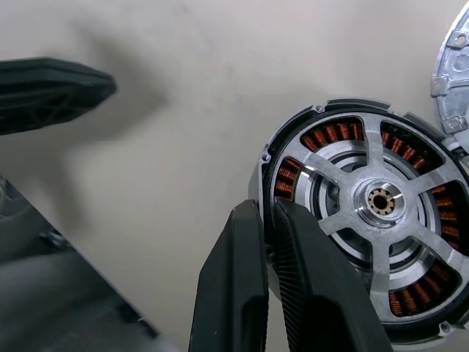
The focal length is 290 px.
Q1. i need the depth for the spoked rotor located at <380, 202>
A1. 94 mm

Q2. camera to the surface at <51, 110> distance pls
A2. 138 mm

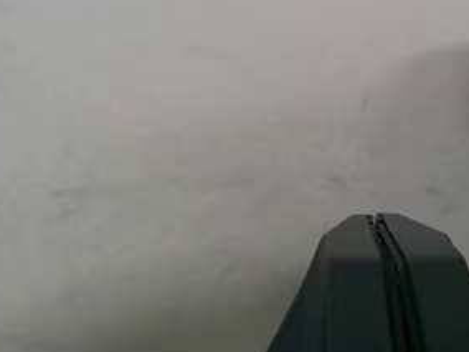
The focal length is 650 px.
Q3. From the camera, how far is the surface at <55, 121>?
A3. 178 mm

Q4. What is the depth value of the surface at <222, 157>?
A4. 166 mm

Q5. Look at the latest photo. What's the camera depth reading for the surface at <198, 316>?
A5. 132 mm

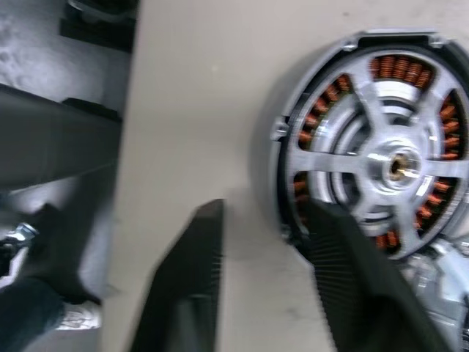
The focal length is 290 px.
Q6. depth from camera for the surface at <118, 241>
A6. 109 mm

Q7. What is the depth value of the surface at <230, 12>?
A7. 100 mm

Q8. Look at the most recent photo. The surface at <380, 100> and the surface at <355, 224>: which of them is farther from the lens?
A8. the surface at <380, 100>

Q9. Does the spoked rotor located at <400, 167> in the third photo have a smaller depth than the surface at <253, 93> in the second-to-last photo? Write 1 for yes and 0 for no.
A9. 1

